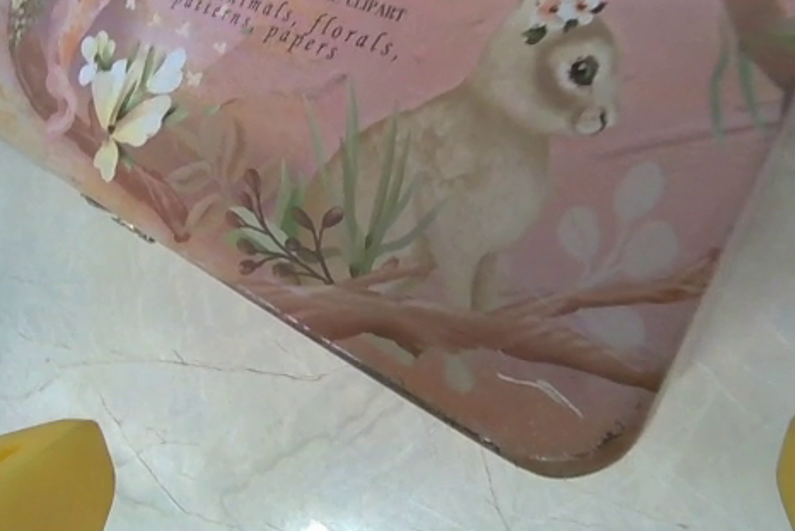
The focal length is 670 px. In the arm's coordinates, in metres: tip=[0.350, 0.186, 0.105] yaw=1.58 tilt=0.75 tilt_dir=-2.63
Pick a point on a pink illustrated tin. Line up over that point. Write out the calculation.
Pink illustrated tin: at (406, 77)
Where the gripper would land: (470, 440)
Gap right in the image ≈ -0.009 m
Gap up in the image ≈ 0.059 m
Image right, in the arm's axes = (cos(yaw), sin(yaw)) = (cos(1.58), sin(1.58)) = (-0.009, 1.000)
Image up, in the arm's axes = (-sin(yaw), cos(yaw)) = (-1.000, -0.009)
Move = gap right × image right + gap up × image up = -0.009 × (-0.009, 1.000) + 0.059 × (-1.000, -0.009) = (-0.059, -0.010) m
Target = tip + move = (0.350, 0.186) + (-0.059, -0.010) = (0.291, 0.176) m
Length of the move = √((-0.059)² + (-0.010)²) = 0.060 m
Lined up to begin with (within 0.02 m)? 0.060 ≥ 0.02, so no
